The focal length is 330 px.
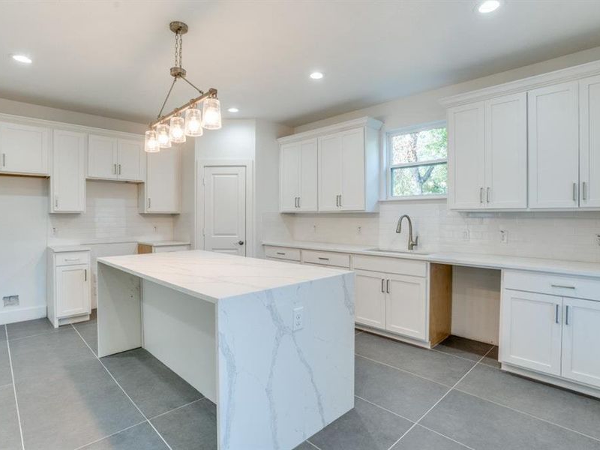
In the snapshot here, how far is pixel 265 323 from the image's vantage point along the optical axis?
1.69 m

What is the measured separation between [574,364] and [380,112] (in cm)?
312

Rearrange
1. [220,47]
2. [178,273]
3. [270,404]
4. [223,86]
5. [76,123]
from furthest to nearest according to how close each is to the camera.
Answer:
[76,123] > [223,86] > [220,47] > [178,273] > [270,404]

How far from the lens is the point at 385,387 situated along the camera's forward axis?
2.50 meters

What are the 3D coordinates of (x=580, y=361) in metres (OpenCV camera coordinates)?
(2.00, 0.97, 2.34)

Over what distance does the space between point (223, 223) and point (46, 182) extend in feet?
7.38

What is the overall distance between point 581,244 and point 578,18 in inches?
67.8

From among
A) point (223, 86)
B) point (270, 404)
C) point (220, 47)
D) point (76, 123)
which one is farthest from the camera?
point (76, 123)

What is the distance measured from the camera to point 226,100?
13.2 feet

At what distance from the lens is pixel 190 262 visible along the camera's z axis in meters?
2.64

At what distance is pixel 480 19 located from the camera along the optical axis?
91.9 inches

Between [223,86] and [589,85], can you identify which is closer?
[589,85]

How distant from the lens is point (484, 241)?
328cm

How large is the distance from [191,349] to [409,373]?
175 centimetres

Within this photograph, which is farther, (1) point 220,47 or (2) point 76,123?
(2) point 76,123

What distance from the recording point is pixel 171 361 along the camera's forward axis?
275 cm

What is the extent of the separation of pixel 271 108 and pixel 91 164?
244 centimetres

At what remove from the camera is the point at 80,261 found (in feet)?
13.4

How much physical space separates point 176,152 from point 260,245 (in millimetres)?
1946

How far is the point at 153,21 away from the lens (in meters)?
2.39

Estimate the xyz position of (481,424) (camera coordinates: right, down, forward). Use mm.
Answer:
(1124, 1235, 2044)

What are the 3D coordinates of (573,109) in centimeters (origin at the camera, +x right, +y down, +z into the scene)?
(211, -90, 254)

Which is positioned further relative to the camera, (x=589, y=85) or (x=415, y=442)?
(x=589, y=85)
